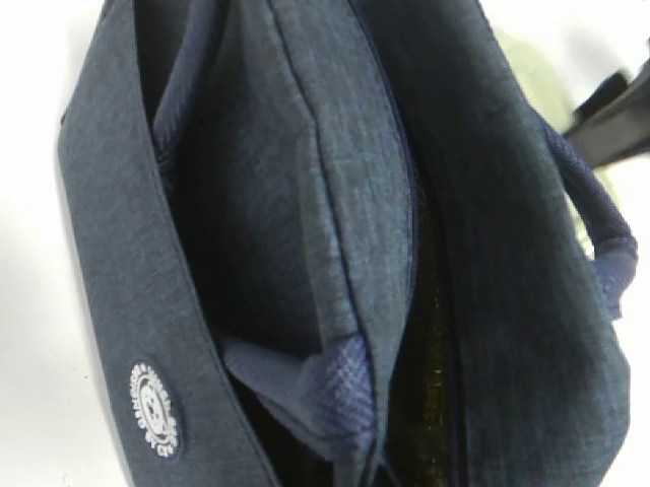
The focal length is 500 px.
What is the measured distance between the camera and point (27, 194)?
27.8 centimetres

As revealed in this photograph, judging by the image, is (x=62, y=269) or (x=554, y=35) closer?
(x=62, y=269)

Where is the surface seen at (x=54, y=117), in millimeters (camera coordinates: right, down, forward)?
(-158, -64, 295)

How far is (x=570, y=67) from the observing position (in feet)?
1.561

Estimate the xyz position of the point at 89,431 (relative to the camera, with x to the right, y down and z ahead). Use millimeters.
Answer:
(-118, 102, 252)

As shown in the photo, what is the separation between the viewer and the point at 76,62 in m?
0.309

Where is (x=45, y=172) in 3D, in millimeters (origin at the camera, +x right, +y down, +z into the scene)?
(-158, -31, 284)

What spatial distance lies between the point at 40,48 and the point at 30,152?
0.069 meters

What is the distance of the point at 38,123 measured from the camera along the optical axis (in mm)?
291

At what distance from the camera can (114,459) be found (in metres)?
0.252

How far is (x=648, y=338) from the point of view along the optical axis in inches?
15.59

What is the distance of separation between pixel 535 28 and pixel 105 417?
0.475 metres

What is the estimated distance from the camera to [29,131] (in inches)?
11.37

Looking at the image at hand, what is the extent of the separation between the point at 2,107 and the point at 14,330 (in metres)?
0.129

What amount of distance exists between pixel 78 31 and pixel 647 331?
0.465 meters

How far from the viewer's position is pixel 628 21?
531 millimetres

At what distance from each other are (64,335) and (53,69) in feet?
0.523

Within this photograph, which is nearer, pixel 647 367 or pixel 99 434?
pixel 99 434

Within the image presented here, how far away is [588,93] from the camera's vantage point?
47.2cm

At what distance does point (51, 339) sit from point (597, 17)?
22.11 inches

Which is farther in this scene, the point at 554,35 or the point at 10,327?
the point at 554,35
